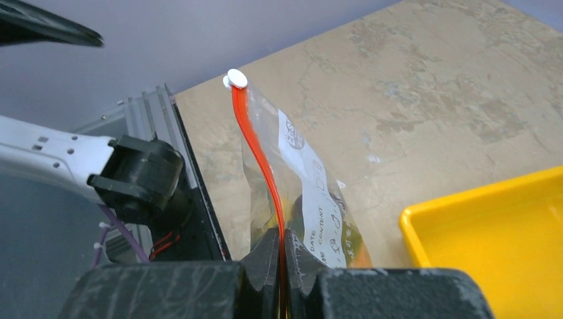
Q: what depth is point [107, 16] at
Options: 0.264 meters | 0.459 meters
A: 0.459 meters
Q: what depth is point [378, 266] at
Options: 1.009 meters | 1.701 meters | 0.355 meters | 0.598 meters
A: 0.355 meters
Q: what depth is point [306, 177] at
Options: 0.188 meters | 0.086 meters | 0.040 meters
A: 0.188 meters
